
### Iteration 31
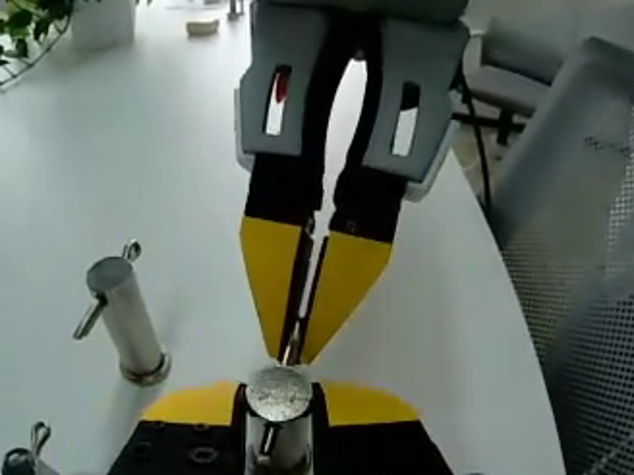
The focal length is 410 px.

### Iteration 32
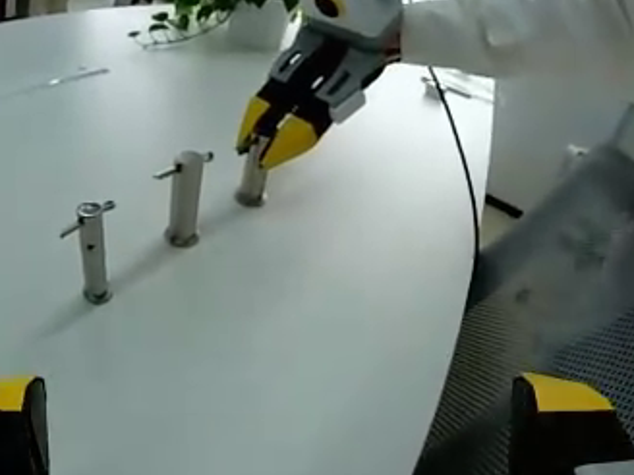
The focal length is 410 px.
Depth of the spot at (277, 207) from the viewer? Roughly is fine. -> ~35 cm
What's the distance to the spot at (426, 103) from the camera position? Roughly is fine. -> ~82 cm
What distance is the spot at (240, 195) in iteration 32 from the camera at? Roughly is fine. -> ~34 cm
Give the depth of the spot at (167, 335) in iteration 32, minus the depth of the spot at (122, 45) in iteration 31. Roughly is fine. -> -44 cm
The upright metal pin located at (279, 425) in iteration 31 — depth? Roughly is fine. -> ~11 cm
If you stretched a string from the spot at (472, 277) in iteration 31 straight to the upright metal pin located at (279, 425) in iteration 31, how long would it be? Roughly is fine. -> ~18 cm
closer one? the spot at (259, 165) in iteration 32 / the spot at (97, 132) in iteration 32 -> the spot at (259, 165) in iteration 32
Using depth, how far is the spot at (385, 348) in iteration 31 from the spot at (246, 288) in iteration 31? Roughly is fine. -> ~8 cm
